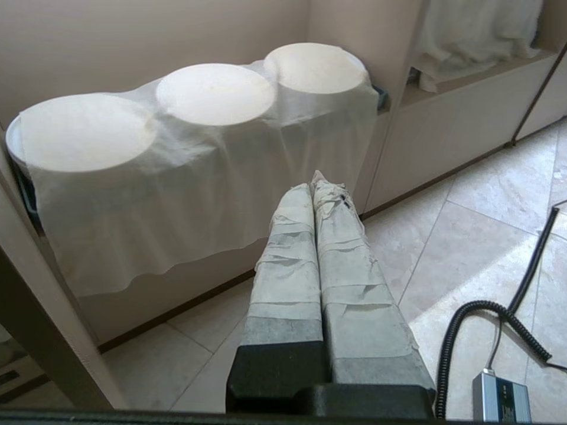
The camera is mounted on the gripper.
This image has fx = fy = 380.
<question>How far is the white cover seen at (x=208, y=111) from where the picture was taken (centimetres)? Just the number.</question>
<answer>75.0</answer>
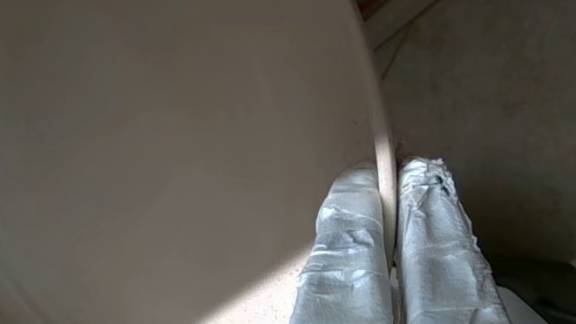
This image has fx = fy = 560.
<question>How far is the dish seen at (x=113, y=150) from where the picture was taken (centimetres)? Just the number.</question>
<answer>20.1</answer>
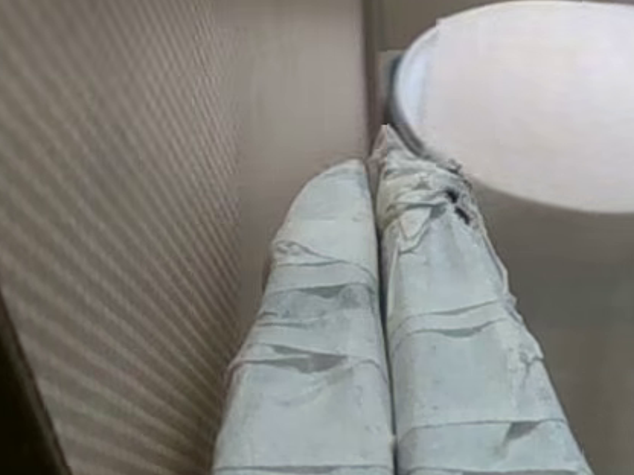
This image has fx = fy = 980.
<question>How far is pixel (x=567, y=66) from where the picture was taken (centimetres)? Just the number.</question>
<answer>70.0</answer>
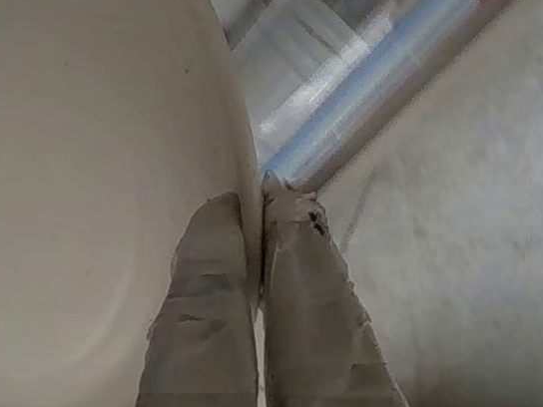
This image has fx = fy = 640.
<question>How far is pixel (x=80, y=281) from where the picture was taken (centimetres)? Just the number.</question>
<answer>17.4</answer>
